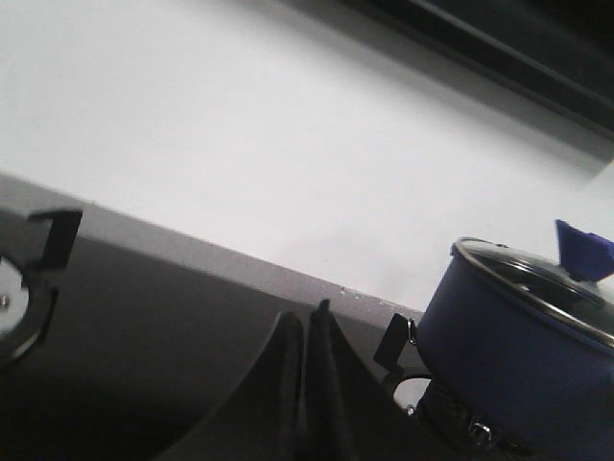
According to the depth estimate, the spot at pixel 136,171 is 54.6cm from the camera.
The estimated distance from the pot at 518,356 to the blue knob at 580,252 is 9.6cm.
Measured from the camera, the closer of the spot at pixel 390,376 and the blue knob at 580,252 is the blue knob at 580,252.
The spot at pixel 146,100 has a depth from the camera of 52.2cm.
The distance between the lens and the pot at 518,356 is 29.5cm.
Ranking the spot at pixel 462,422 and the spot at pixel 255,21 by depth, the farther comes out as the spot at pixel 255,21.
